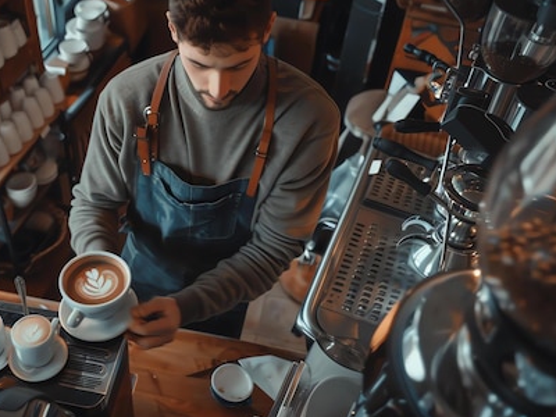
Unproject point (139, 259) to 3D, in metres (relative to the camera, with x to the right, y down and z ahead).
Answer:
(-0.37, 0.14, 1.60)

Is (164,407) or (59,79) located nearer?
(164,407)

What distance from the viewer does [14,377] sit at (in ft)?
3.18

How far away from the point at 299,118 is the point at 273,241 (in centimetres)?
30

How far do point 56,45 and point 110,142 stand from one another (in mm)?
1710

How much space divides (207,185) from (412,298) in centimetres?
86

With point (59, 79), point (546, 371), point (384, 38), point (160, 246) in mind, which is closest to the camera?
point (546, 371)

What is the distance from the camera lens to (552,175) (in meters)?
0.52

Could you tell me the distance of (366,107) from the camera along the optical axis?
244 cm

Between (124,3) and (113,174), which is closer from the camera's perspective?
(113,174)

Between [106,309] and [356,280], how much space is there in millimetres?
511

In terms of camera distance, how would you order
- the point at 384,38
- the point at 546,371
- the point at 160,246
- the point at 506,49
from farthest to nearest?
the point at 384,38, the point at 160,246, the point at 506,49, the point at 546,371

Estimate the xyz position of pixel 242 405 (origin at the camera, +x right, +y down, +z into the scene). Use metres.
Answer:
(-0.07, 0.41, 1.27)

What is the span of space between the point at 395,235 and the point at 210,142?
1.48 feet

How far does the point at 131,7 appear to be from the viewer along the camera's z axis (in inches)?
110

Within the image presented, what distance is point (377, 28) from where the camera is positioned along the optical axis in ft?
9.01

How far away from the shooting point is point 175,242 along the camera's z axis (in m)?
1.52

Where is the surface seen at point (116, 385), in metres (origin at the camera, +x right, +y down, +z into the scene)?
(-0.27, 0.29, 0.99)

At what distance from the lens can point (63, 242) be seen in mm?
2615

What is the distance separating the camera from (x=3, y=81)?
2.04m

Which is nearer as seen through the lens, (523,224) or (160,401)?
(523,224)

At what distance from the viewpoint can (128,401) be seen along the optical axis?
112 cm

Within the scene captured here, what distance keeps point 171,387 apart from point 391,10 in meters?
2.14
